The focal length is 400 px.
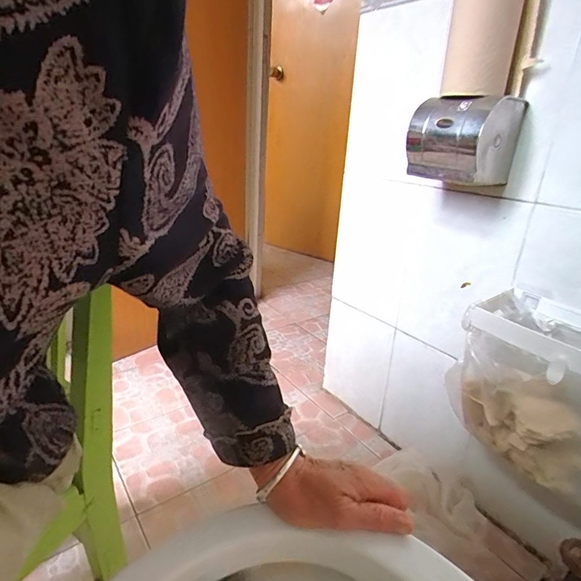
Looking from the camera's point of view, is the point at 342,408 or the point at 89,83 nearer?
the point at 89,83

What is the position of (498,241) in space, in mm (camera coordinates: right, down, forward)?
(351, -84, 671)

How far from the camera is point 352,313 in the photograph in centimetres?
96.7

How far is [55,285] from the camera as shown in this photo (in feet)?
0.63

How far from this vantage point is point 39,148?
0.16m

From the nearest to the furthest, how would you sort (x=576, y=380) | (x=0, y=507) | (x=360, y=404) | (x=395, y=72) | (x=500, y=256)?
(x=0, y=507) < (x=576, y=380) < (x=500, y=256) < (x=395, y=72) < (x=360, y=404)

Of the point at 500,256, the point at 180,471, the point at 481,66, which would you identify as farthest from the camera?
the point at 180,471

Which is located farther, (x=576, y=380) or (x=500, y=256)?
(x=500, y=256)

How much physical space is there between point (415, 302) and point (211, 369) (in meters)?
0.56

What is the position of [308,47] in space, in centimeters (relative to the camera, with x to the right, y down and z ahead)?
(8.0, -109.7, 179.3)

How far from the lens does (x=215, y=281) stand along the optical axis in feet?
1.19

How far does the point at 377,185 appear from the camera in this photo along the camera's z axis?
2.833ft

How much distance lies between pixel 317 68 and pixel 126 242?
1.84m

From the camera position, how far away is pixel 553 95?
574 mm

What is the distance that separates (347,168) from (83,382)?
2.301 feet

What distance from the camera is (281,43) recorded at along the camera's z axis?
189.0 centimetres

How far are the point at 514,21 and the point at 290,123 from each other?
153.6cm

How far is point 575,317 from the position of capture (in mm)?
572

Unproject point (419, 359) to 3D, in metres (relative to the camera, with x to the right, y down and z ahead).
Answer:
(0.272, 0.144, 0.836)

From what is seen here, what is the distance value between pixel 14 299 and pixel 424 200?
73.8 cm

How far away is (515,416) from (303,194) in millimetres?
1602

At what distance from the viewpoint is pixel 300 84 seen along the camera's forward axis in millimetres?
1887

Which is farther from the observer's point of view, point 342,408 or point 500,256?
point 342,408
